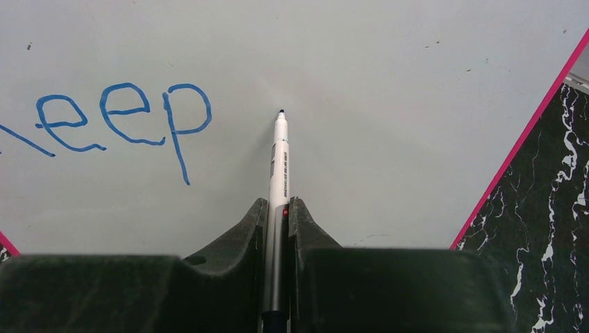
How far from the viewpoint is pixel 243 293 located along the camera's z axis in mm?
71

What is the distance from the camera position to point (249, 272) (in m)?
0.081

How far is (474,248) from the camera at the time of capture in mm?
399

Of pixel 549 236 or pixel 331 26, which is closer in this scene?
pixel 331 26

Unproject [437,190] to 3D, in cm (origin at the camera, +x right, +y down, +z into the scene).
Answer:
(12.8, 1.9, 26.9)

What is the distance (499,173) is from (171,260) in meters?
0.303

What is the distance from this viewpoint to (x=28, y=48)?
15.2 centimetres

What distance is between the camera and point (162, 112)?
0.185 m

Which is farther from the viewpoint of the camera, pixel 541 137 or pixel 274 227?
pixel 541 137

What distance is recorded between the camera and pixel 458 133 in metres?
0.230

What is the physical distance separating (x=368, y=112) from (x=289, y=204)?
100 mm

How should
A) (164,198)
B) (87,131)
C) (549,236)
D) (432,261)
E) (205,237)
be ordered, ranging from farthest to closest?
(549,236), (205,237), (164,198), (87,131), (432,261)

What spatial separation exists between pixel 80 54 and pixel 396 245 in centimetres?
30.7

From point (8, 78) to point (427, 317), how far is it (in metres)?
0.221

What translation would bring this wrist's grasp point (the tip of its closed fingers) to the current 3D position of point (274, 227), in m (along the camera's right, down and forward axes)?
(-0.001, 0.006, -0.024)

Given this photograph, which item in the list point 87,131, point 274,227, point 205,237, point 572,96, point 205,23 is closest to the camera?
point 274,227

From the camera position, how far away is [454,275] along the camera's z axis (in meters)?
0.033

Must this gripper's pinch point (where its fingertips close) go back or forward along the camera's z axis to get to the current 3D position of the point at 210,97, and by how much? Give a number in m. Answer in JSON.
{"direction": "forward", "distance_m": 0.034}

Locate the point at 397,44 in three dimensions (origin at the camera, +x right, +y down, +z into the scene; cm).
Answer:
(6.1, -7.5, 17.9)

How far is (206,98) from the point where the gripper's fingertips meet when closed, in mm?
84

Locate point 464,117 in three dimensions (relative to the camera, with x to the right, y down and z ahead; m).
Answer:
(0.125, -0.039, 0.221)

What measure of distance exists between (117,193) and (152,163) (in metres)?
0.041

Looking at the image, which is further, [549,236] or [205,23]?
[549,236]

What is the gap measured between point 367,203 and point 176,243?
0.171 meters

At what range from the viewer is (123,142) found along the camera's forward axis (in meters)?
0.194

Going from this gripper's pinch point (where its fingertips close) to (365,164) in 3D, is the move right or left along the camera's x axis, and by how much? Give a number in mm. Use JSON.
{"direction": "right", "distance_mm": 63}

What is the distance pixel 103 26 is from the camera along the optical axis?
151 millimetres
